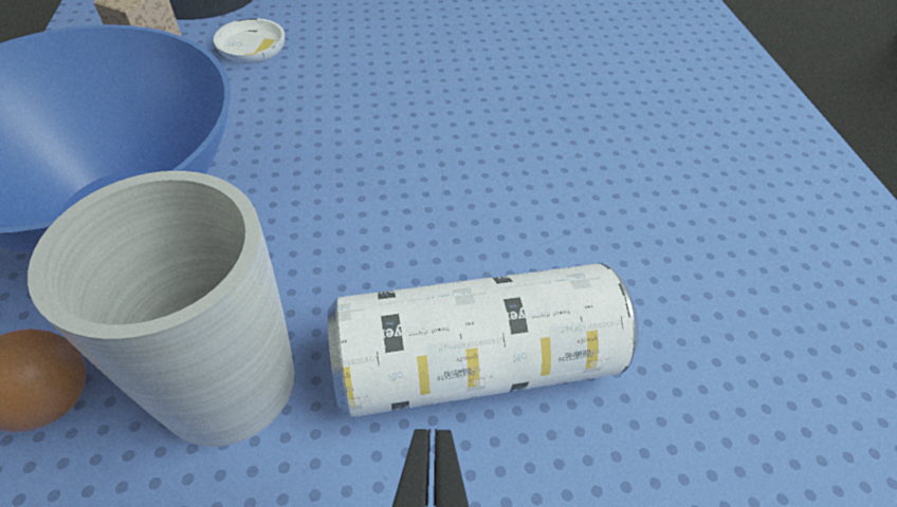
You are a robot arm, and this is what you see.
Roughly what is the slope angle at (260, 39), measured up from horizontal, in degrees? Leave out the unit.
0
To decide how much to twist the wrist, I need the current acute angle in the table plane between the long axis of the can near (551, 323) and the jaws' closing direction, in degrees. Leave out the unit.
11
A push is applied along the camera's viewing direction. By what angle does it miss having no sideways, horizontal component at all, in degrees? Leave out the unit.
39
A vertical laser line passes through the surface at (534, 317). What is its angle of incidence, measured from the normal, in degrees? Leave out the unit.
19
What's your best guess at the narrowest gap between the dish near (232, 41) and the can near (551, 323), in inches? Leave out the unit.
10.1
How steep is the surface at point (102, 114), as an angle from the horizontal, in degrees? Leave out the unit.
55
